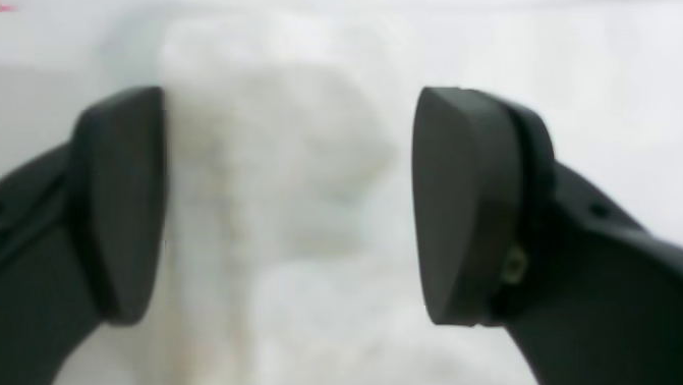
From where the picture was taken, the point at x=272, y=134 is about 13 centimetres away.
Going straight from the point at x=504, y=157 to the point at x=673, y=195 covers 9 centimetres.
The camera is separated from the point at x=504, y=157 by 8 centimetres.
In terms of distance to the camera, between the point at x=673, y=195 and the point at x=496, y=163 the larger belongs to the point at x=673, y=195.
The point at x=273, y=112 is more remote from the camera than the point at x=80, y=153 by 5 centimetres.
